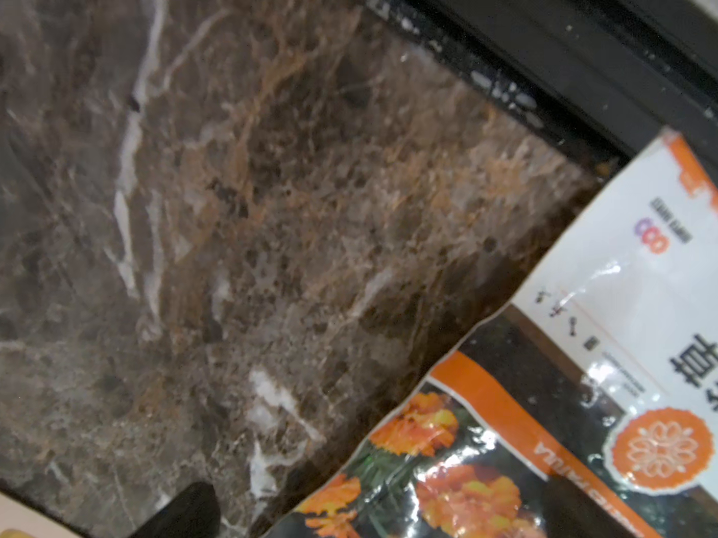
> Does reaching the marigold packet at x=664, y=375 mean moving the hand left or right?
right
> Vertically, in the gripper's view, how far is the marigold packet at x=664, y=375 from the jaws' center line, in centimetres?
up: 3.8
